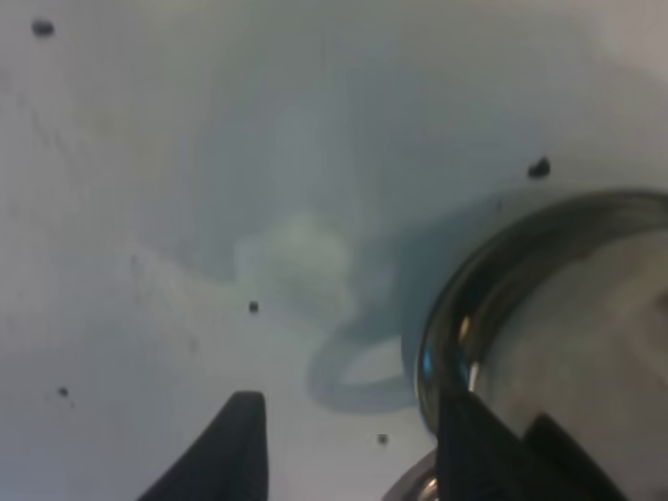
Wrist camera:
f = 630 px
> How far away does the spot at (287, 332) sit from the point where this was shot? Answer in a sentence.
The distance between the lens and the spot at (287, 332) is 176 mm.
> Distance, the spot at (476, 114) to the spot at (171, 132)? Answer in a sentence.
The segment joining the spot at (476, 114) and the spot at (171, 132) has a length of 75 mm.
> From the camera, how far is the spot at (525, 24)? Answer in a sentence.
The spot at (525, 24) lies at roughly 149 mm from the camera.
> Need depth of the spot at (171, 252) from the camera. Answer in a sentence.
The distance from the camera to the spot at (171, 252) is 166 mm.
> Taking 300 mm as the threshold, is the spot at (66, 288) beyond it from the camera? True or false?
False
